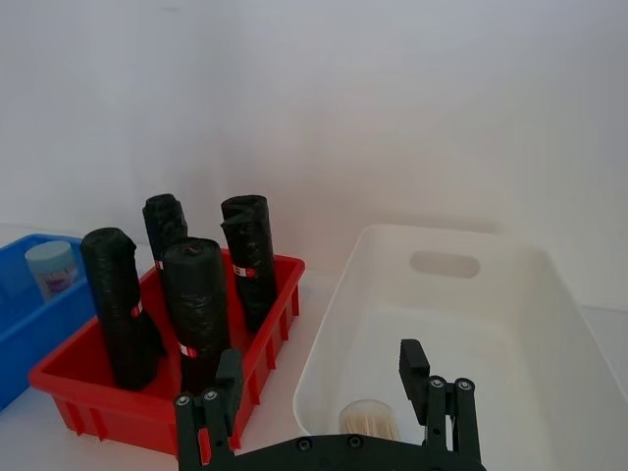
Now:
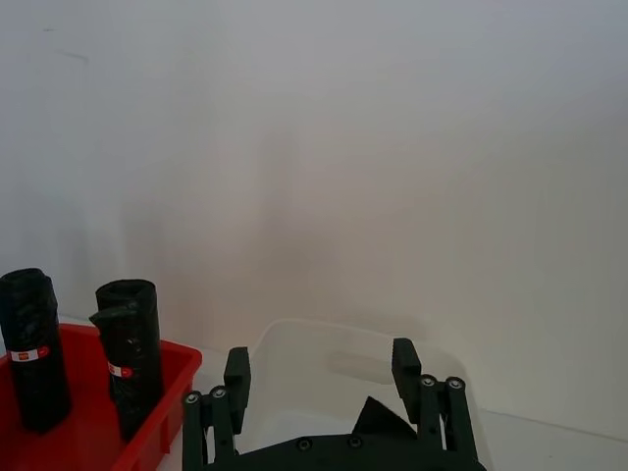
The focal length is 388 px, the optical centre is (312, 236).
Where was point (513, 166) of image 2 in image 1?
[593, 55]
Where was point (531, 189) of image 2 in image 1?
[613, 77]
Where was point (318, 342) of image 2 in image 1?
[405, 245]
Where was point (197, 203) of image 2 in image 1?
[284, 134]
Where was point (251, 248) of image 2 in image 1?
[335, 170]
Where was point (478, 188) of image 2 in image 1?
[555, 84]
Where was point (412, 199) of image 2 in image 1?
[487, 104]
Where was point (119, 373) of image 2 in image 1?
[244, 273]
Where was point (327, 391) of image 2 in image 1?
[415, 288]
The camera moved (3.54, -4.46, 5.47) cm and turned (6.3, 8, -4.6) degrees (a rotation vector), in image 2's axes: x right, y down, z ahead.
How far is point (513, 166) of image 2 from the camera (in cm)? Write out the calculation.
In image 1: (593, 55)
Lens distortion: small
Without the rotation = (593, 55) rotated by (-6.3, -8, 4.6) degrees = (519, 135)
Parallax in y = 135 - 166 = -31 px
Pixels from centre = 135 - 236 = -101 px
Depth = (focal length · move down - pixels from centre · move ahead) / parallax = (388 · (-4.46) - (-101) · 5.47) / (-31) = (-1730.48 - (-552.47)) / (-31) = -1178.01 / (-31) = 38.0 cm
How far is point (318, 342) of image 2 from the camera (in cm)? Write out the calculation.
In image 1: (405, 245)
Lens distortion: small
Without the rotation = (405, 245) rotated by (-6.3, -8, 4.6) degrees = (347, 292)
Parallax in y = 292 - 342 = -50 px
Pixels from centre = 292 - 236 = 56 px
Depth = (focal length · move down - pixels from centre · move ahead) / parallax = (388 · (-4.46) - 56 · 5.47) / (-50) = (-1730.48 - 306.32) / (-50) = -2036.8 / (-50) = 40.7 cm
